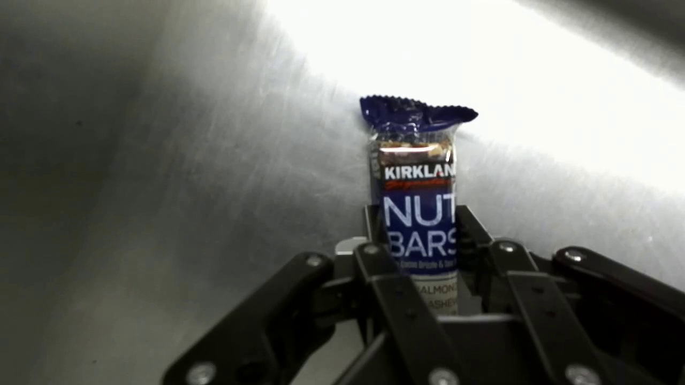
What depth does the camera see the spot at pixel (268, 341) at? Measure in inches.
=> 3.5in.
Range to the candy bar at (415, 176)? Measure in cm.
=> 15.4cm.
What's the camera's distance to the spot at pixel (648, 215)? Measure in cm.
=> 17.6cm.
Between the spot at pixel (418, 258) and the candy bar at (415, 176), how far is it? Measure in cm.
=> 3.3cm.
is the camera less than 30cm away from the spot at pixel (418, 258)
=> Yes.
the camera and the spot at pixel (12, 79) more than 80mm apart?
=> Yes.
